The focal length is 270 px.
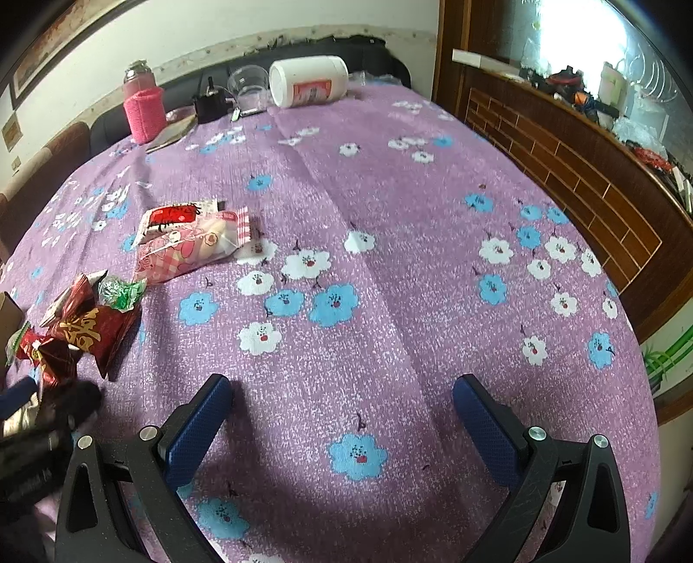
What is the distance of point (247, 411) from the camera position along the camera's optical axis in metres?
0.106

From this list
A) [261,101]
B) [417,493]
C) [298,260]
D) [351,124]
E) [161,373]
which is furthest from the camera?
[261,101]

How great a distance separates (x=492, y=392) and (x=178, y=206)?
23.8cm

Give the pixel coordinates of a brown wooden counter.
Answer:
[563, 165]

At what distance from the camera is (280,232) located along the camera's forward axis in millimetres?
169

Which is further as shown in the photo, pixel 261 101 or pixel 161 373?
pixel 261 101

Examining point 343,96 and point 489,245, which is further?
point 343,96

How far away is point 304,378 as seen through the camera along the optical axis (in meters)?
0.115

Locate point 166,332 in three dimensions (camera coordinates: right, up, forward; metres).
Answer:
(-0.100, -0.019, 0.126)

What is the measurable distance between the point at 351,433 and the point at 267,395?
1.59 inches

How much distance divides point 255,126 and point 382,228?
0.274 meters

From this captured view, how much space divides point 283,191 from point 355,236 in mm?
78

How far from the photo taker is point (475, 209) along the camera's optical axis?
0.176 meters

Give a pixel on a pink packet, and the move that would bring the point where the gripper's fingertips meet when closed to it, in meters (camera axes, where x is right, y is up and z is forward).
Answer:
(186, 247), offset (-0.097, 0.068, 0.013)

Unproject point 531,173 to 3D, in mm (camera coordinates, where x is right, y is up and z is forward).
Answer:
(608, 405, 625)

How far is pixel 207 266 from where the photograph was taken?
155mm

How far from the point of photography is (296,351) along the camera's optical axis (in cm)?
12.3

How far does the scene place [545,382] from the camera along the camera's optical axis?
0.105 m

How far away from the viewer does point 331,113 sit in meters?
0.302
